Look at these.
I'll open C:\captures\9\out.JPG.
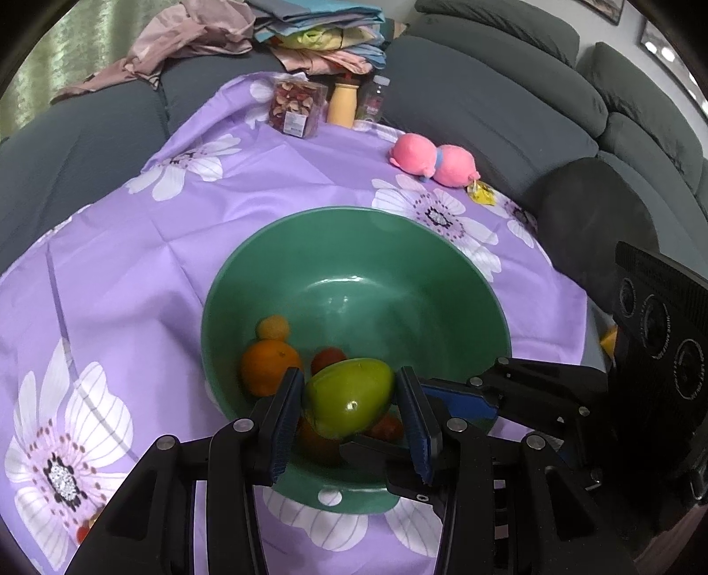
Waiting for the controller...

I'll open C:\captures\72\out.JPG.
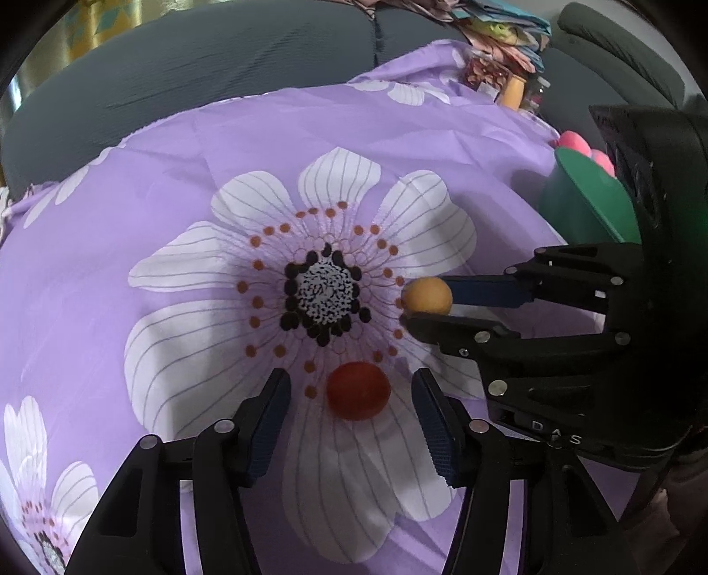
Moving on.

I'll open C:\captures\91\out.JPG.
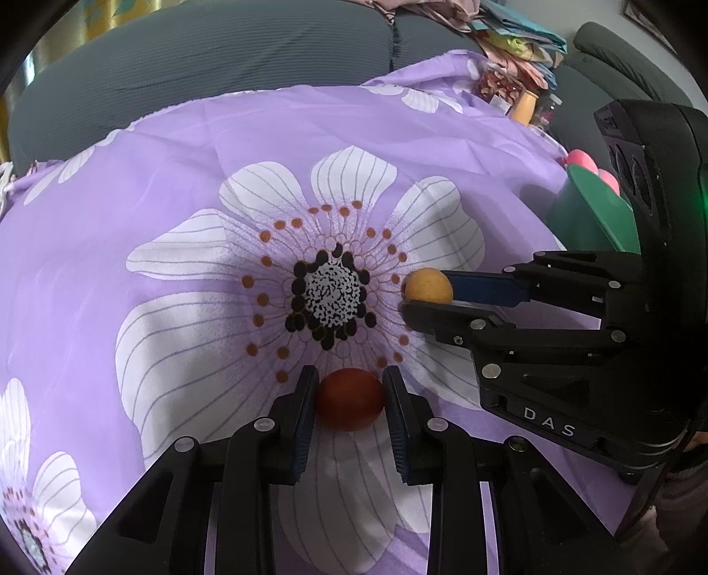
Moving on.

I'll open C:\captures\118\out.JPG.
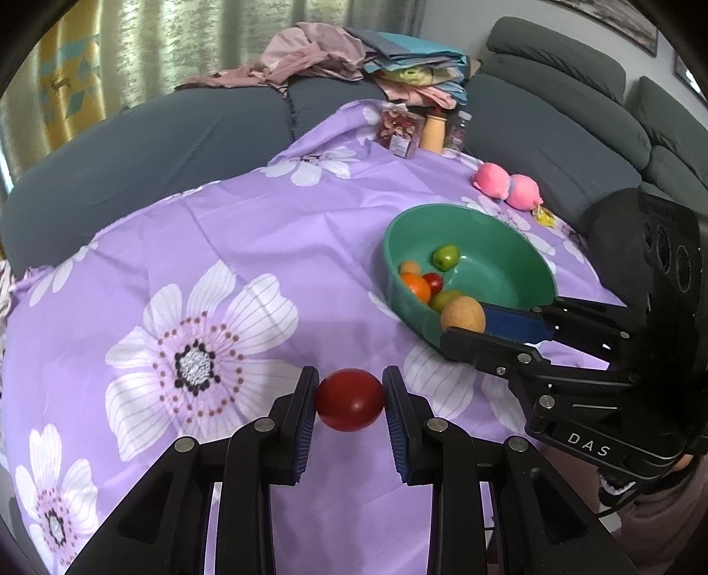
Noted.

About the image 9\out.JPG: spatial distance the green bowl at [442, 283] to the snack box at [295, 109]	443 mm
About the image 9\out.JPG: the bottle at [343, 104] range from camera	517 mm
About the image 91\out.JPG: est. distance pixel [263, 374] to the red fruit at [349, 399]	41 mm
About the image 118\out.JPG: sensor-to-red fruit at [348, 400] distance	101 mm
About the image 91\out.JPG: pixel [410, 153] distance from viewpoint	236 mm
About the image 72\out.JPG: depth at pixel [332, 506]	93 mm
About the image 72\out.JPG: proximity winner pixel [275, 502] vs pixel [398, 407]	pixel [275, 502]
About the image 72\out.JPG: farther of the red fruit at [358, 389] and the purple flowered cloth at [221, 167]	the purple flowered cloth
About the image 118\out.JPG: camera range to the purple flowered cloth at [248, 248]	337 mm
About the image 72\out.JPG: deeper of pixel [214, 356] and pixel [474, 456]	pixel [214, 356]
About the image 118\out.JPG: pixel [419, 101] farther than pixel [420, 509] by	442 mm
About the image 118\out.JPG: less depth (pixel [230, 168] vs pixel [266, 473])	pixel [266, 473]
